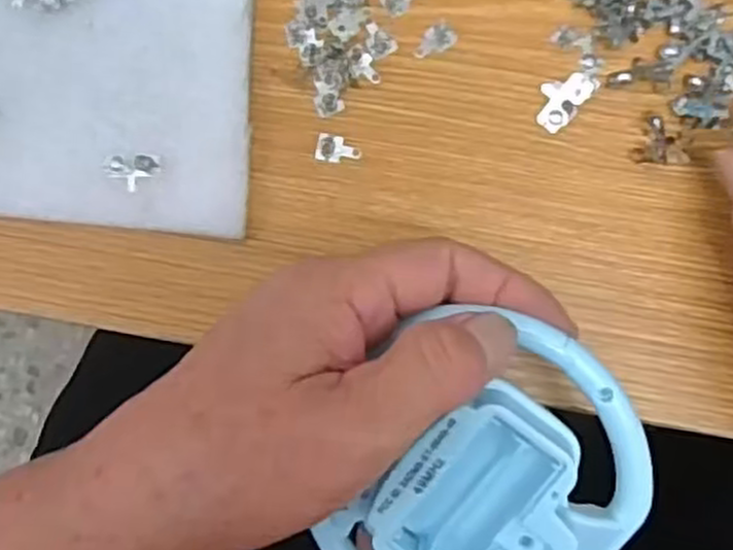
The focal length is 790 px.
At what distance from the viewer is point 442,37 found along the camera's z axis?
288 millimetres

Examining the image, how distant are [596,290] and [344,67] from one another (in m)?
0.120

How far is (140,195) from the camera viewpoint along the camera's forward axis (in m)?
0.274

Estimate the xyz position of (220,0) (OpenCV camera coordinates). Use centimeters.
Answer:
(-5.3, -10.0, 27.8)

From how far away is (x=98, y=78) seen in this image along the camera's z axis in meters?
0.277

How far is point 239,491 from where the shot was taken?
19.8cm

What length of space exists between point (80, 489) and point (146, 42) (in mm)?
160

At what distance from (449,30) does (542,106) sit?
4.3cm

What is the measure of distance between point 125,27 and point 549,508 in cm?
21.5

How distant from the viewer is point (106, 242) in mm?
281

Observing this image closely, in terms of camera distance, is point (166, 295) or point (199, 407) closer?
point (199, 407)

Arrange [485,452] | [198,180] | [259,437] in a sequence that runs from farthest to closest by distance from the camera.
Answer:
[198,180]
[485,452]
[259,437]

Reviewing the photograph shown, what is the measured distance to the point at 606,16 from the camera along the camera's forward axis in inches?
11.36

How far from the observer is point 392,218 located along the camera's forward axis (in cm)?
28.5

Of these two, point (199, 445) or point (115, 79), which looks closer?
point (199, 445)

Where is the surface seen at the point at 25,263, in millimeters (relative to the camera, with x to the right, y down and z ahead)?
(-125, -4, 279)

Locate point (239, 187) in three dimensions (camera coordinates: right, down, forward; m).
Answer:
(-0.046, -0.031, 0.277)

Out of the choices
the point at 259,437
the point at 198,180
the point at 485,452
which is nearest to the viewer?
the point at 259,437

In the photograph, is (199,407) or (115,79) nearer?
(199,407)

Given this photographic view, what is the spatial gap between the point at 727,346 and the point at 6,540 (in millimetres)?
239

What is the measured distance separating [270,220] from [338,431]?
10.3 cm

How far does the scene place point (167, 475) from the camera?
199 mm

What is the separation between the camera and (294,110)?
0.287 metres
